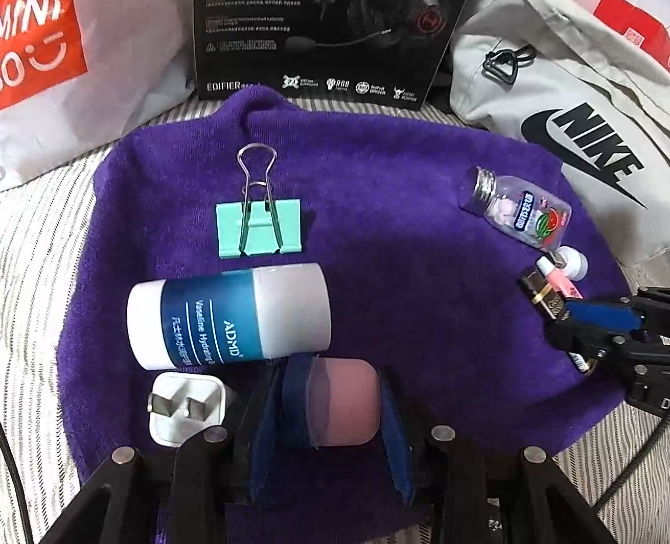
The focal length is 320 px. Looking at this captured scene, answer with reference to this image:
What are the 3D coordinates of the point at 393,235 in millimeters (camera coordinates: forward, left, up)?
(175, -33, 21)

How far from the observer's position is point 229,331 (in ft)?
0.326

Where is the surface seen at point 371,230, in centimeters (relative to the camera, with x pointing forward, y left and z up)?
(17.4, -2.0, 2.3)

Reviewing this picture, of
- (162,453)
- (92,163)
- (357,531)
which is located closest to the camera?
(162,453)

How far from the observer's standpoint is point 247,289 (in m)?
0.106

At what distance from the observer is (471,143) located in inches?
8.02

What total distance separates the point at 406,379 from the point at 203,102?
0.262 meters

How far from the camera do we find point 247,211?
14.2 centimetres

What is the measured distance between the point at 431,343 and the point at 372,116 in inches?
5.58

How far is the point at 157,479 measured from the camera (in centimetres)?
5.7

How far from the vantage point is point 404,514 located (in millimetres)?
96

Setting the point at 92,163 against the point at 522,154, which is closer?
the point at 92,163

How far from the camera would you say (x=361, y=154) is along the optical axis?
0.638 feet

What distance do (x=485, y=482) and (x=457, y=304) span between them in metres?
0.114

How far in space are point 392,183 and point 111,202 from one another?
0.166 metres

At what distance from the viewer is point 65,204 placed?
0.156 metres

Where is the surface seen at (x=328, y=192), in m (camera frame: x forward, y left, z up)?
(0.182, 0.004, 0.047)

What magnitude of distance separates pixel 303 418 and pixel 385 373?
0.034 meters

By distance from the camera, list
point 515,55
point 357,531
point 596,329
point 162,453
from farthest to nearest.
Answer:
point 515,55 > point 596,329 > point 357,531 > point 162,453

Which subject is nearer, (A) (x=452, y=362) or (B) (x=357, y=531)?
(B) (x=357, y=531)

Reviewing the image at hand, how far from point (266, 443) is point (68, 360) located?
0.081 metres

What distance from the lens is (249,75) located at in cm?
21.7

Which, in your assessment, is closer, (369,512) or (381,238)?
(369,512)
